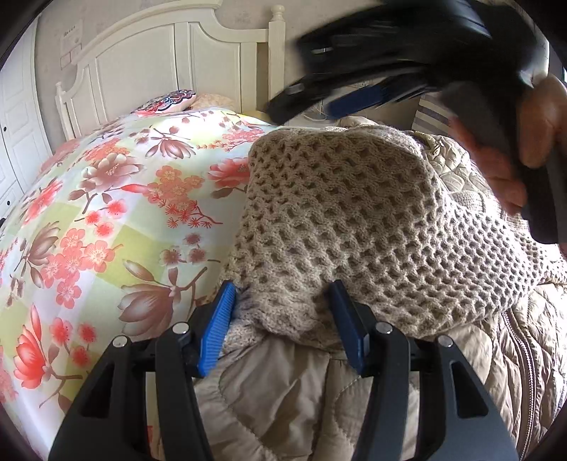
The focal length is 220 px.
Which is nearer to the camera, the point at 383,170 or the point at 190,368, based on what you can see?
the point at 190,368

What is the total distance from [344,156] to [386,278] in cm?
7.4

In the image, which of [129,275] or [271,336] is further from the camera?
[129,275]

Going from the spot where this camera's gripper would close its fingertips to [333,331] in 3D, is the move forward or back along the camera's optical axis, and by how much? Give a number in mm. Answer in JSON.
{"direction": "back", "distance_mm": 30}

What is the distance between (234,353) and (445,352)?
96 mm

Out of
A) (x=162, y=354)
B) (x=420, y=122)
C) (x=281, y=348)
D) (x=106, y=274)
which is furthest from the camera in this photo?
(x=420, y=122)

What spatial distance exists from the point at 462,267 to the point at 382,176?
3.52 inches

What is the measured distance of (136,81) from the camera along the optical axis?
73.5 cm

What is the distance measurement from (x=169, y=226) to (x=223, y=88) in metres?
0.956

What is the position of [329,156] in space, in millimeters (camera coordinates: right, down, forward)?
(29, -46, 123)

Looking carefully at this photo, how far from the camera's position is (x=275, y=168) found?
14.2 centimetres

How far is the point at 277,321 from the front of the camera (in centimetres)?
10.2

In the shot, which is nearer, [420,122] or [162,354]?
[162,354]

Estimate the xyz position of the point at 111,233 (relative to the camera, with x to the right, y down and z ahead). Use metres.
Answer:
(-0.143, 0.000, 0.143)

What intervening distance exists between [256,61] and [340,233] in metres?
0.998

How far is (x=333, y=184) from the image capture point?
12.1 centimetres

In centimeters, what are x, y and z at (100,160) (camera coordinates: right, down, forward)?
(-21.0, -8.5, 17.8)

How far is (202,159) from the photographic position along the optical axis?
0.249 meters

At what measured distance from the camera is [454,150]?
0.865ft

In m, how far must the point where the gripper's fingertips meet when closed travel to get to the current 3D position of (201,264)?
0.063

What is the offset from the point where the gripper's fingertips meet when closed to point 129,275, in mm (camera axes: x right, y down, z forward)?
(-112, -4, 1)

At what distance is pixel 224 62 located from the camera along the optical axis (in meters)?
0.739

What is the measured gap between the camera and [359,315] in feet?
0.271

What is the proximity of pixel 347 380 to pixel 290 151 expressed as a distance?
13.8cm

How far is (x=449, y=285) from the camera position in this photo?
10.7 centimetres

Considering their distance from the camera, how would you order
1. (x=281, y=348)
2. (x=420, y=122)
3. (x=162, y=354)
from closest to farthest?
(x=162, y=354)
(x=281, y=348)
(x=420, y=122)

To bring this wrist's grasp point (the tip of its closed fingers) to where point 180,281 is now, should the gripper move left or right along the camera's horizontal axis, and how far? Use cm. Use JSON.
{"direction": "left", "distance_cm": 7.1}
